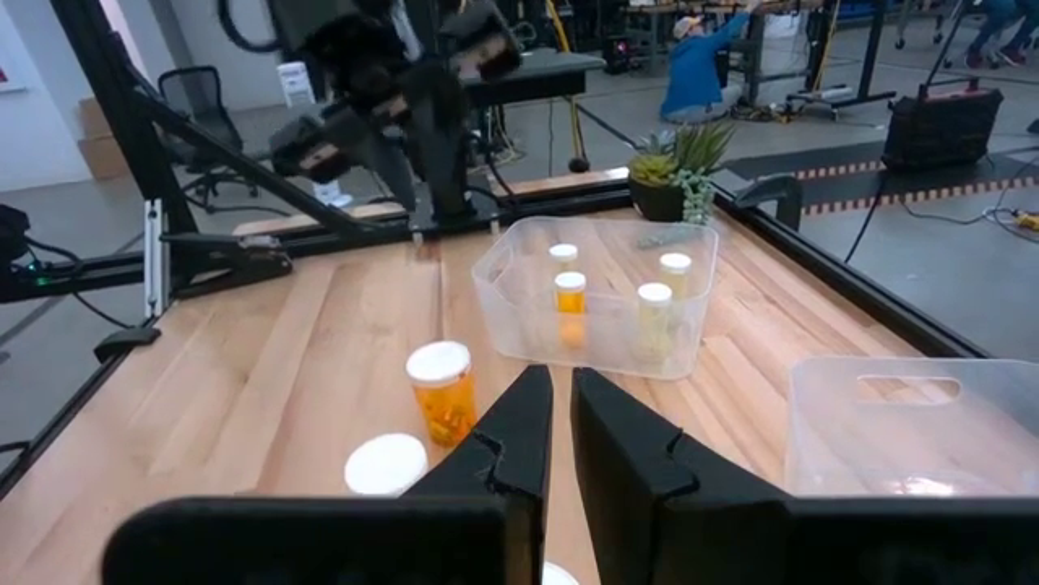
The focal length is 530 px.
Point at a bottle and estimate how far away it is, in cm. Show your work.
Position in the image: (655, 293)
Edges: (655, 283), (655, 359)
Apparent size = 359 − 283 = 76 px
True size ≈ 6.1 cm
Depth = focal length × true size ÷ apparent size = 530 × 6.1 ÷ 76 = 42.5 cm
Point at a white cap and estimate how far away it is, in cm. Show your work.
Position in the image: (387, 462)
Edges: (344, 465), (426, 465)
Apparent size = 426 − 344 = 82 px
True size ≈ 4.6 cm
Depth = focal length × true size ÷ apparent size = 530 × 4.6 ÷ 82 = 29.7 cm
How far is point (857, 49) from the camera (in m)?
4.690
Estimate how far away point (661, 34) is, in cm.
498.6
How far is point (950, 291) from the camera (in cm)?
200.5
